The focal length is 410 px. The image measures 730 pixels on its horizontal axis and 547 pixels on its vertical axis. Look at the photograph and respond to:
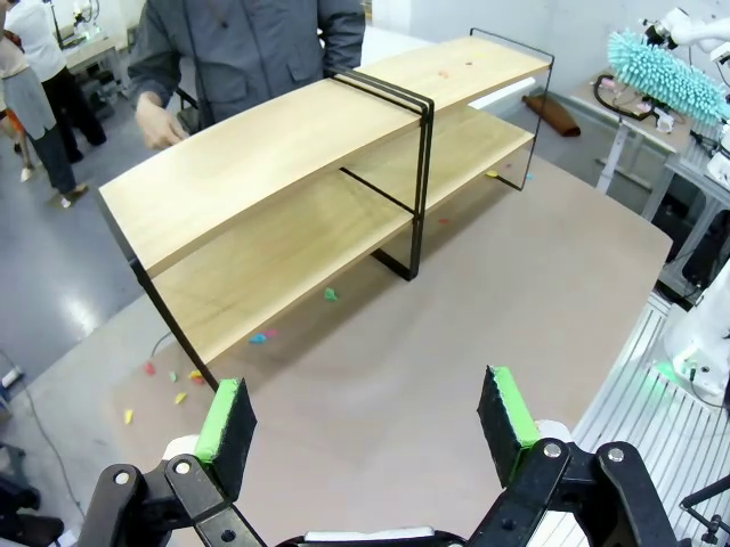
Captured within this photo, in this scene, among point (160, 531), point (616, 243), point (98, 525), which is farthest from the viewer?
point (616, 243)

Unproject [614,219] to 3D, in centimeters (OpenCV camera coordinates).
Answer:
(62.2, -15.0, 89.9)

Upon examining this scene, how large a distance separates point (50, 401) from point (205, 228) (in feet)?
5.399

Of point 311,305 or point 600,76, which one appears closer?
point 311,305

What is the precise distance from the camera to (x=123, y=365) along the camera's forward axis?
2.379ft

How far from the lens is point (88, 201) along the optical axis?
2261 mm

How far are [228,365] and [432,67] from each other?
623mm

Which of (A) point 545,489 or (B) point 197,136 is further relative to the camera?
(B) point 197,136

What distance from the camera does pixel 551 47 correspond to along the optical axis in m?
2.916

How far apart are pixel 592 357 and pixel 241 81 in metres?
0.920

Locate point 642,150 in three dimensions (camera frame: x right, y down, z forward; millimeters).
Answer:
(2293, -1062, 2767)

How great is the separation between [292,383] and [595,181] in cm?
260.3

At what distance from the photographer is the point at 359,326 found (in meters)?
0.719

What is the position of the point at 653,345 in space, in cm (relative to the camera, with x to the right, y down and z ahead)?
(69.5, 16.0, 82.3)

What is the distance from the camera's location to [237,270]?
592 mm

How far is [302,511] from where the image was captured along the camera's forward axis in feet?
1.693

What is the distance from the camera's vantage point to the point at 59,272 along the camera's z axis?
1863 millimetres

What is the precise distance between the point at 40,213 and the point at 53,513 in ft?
6.723

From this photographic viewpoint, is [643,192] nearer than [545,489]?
No

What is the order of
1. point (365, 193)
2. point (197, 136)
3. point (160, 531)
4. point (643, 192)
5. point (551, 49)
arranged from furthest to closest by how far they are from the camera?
point (551, 49) → point (643, 192) → point (365, 193) → point (197, 136) → point (160, 531)

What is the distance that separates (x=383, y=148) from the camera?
793 millimetres

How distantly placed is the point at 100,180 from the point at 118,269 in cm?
97.5

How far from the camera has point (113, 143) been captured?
269.5 cm
